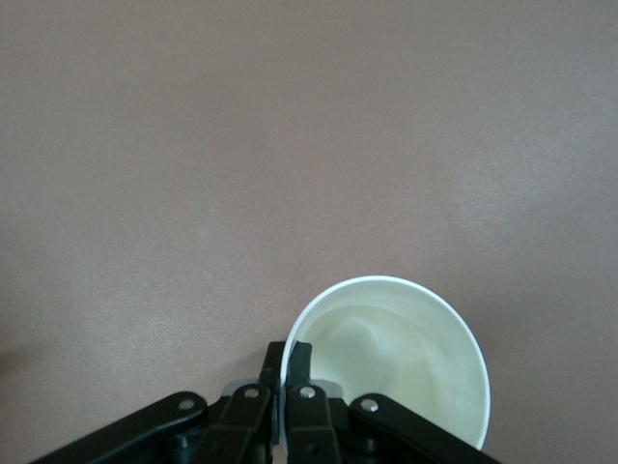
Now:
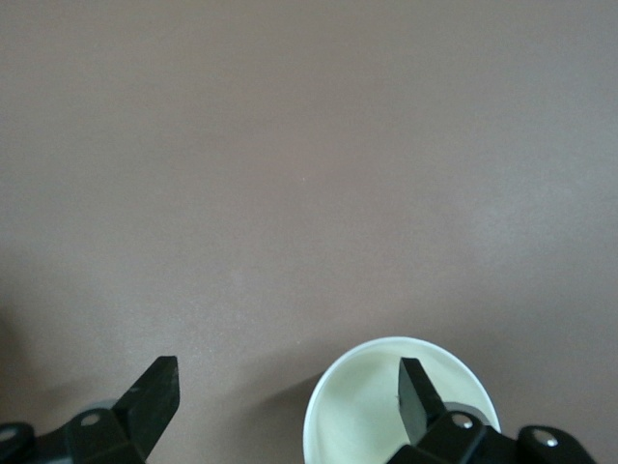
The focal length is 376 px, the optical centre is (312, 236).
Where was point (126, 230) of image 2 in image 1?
[80, 184]
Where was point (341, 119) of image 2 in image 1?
[316, 66]
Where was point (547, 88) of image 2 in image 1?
[535, 36]
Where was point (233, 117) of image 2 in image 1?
[198, 63]
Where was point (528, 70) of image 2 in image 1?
[516, 16]
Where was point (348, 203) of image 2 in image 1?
[323, 155]
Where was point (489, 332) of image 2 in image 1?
[471, 289]
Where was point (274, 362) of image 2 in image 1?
[244, 323]
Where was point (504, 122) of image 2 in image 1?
[490, 71]
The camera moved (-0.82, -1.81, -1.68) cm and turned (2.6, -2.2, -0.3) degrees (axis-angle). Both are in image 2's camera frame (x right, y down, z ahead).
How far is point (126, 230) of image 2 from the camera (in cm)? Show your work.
Same point in image 1: (80, 184)
Lens distortion: small
With the camera's turn undone = (80, 184) rotated by (-2.6, 2.2, 0.3) degrees = (101, 201)
Parallax in y = 201 - 230 = -29 px
Pixels from centre = 201 - 236 = -35 px
Depth = (focal length * move down - pixels from centre * move ahead) / parallax = (376 * (-1.81) - (-35) * (-1.68)) / (-29) = (-680.56 - 58.8) / (-29) = -739.36 / (-29) = 25.5 cm
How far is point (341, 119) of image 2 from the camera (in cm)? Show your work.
Same point in image 1: (316, 66)
Lens distortion: small
With the camera's turn undone = (316, 66) rotated by (-2.6, 2.2, 0.3) degrees = (331, 86)
Parallax in y = 86 - 119 = -33 px
Pixels from centre = 86 - 236 = -150 px
Depth = (focal length * move down - pixels from centre * move ahead) / parallax = (376 * (-1.81) - (-150) * (-1.68)) / (-33) = (-680.56 - 252) / (-33) = -932.56 / (-33) = 28.3 cm
